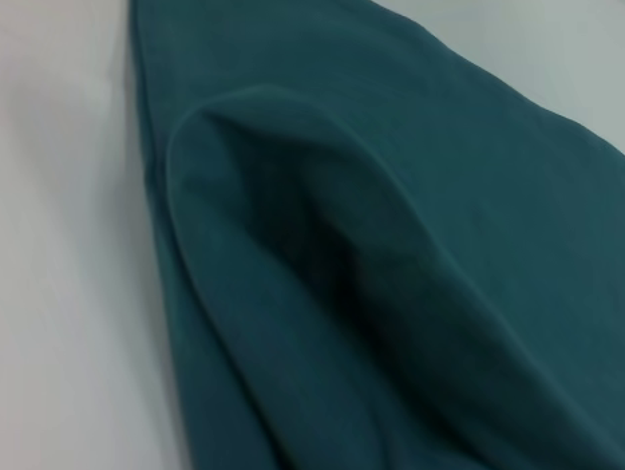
- Which is nearer to the camera, would you say: the spot at pixel x=613, y=314 or the spot at pixel x=185, y=418?
- the spot at pixel x=185, y=418
- Does the spot at pixel x=109, y=216 lie beyond 100 millimeters of the camera?
- yep
- closest to cam between the spot at pixel x=308, y=417 and the spot at pixel x=509, y=26?
- the spot at pixel x=308, y=417
- What's the straight distance from the spot at pixel x=109, y=216 over to the spot at pixel x=325, y=15? Roughly is fine.
- 218 millimeters
- Depth of the spot at pixel x=325, y=15 from the viewer? Roughly is fine.
- 425 millimeters
- Estimate how far from the lens the spot at pixel x=422, y=180 is. Roughly is fine.
- 377 millimeters
